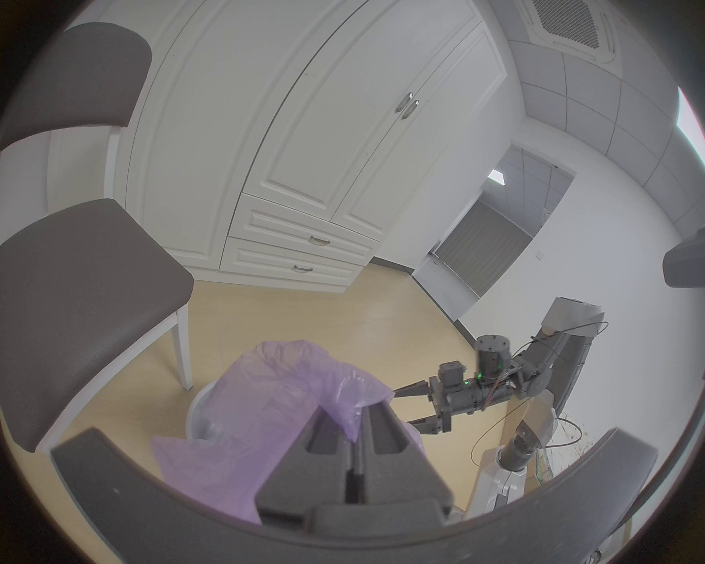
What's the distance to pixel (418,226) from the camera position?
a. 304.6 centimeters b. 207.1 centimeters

b

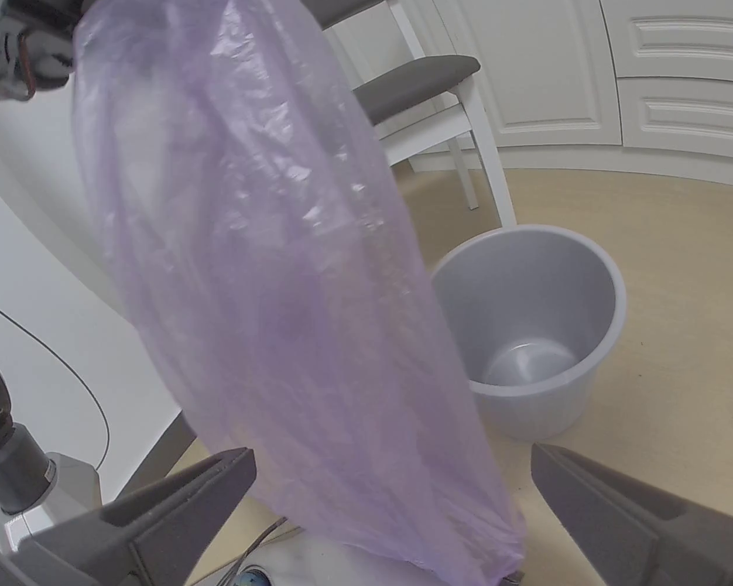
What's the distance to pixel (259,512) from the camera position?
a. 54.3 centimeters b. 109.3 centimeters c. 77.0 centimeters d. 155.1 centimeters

a

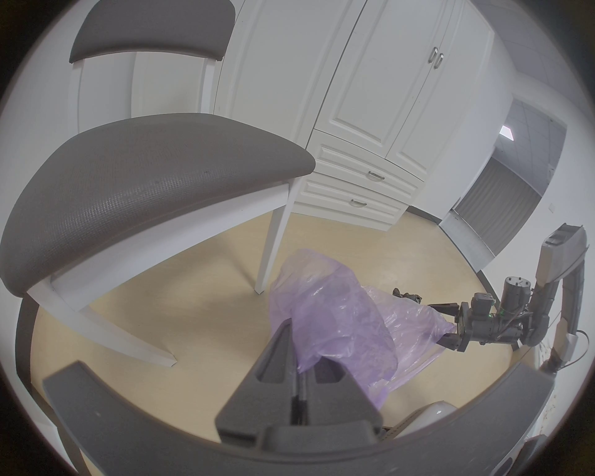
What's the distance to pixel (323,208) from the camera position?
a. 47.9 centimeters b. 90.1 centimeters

b

